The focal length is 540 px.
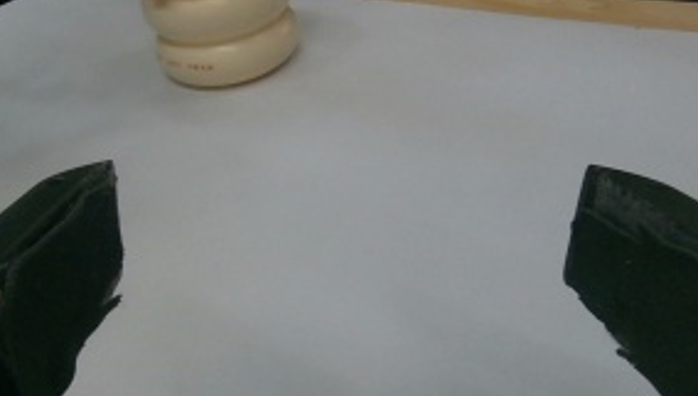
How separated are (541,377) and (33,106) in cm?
35.6

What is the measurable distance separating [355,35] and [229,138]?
0.143 metres

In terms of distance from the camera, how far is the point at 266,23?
13.11 inches

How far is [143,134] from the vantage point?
0.315 m

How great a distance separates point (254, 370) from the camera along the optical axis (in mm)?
192

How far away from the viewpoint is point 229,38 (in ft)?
1.063

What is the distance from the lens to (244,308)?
212 millimetres

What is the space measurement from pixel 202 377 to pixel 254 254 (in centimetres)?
5.9

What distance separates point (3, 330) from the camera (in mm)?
58

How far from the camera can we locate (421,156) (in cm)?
27.7

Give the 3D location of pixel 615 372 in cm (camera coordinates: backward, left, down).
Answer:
(-18.5, -8.4, 5.5)

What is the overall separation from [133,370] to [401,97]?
0.685ft

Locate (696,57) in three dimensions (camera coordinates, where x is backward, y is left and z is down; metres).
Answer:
(-0.325, -0.199, -0.081)

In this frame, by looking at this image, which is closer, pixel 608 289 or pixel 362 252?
pixel 608 289

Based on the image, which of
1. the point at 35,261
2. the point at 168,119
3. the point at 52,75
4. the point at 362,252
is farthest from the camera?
the point at 52,75

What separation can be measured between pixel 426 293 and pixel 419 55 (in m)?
0.197

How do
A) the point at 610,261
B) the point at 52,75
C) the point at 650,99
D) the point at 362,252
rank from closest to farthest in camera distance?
1. the point at 610,261
2. the point at 362,252
3. the point at 650,99
4. the point at 52,75

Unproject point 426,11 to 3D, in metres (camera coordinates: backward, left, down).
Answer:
(-0.413, -0.059, -0.145)

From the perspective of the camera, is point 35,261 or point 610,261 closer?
point 35,261

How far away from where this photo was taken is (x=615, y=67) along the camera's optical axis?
12.77 inches

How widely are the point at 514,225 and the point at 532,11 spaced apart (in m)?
0.269

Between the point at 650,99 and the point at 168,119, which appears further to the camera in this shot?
the point at 168,119

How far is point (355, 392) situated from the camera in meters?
0.184
